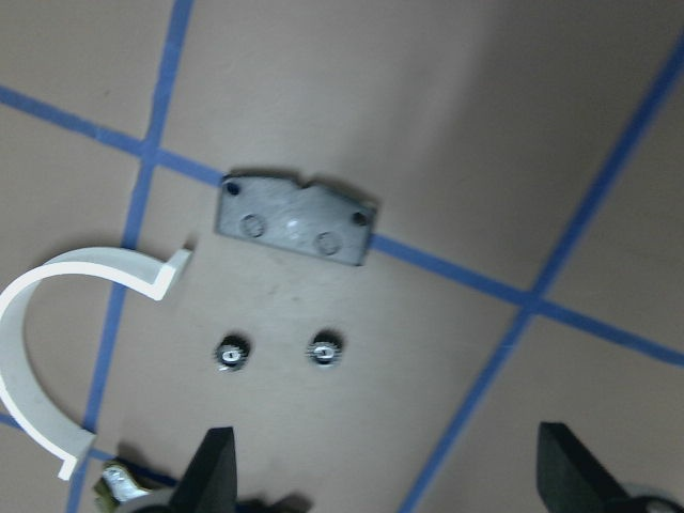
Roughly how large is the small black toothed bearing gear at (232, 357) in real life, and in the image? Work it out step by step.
True size ~ 2.6 cm
Edges: (232, 335), (232, 370)
Size in pixels = 370 - 335 = 35 px
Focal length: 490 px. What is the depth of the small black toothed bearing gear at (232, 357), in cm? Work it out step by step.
Distance = focal length * true size / size in pixels = 490 * 2.6 / 35 = 36.4 cm
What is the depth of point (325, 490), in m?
0.388
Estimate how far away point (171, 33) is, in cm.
29.1
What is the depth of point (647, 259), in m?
0.314
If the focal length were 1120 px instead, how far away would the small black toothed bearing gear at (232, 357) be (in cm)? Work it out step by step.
Distance = focal length * true size / size in pixels = 1120 * 2.6 / 35 = 83.2 cm
